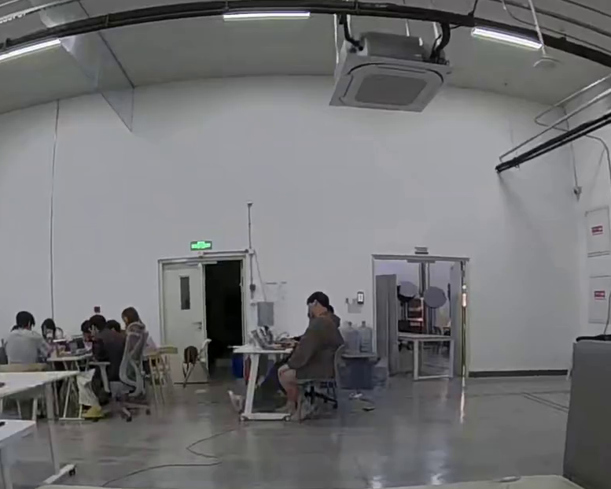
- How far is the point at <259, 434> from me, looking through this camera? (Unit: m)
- Roughly 3.81 m.
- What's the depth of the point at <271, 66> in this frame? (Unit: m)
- Roughly 7.39 m.
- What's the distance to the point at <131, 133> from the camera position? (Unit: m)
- Roughly 7.44 m.
